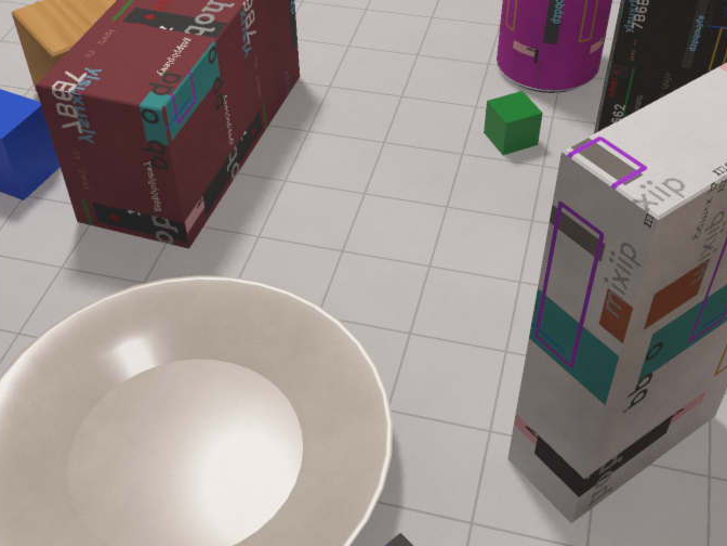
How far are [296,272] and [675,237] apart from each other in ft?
0.820

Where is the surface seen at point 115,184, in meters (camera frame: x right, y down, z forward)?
(-0.130, -0.046, 0.503)

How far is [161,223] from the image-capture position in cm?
51.3

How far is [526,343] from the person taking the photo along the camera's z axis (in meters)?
0.473

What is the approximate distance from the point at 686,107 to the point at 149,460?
265 mm

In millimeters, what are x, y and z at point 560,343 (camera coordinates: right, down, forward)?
(71, 26, 351)

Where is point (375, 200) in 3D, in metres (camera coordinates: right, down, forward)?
(0.007, -0.041, 0.547)

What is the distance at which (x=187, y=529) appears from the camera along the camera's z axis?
40.1 centimetres

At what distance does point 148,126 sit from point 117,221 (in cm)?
8.0

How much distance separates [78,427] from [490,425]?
0.188 meters

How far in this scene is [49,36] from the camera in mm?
559

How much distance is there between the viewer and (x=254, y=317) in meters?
0.468

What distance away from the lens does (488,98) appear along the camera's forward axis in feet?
2.008

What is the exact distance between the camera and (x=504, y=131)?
1.840 ft

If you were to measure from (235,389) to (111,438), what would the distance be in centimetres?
6.0

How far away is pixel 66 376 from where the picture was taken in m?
0.447

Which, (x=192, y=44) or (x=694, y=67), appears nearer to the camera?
(x=694, y=67)

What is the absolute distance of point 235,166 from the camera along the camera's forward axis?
55.7cm

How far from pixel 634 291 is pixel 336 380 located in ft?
0.571
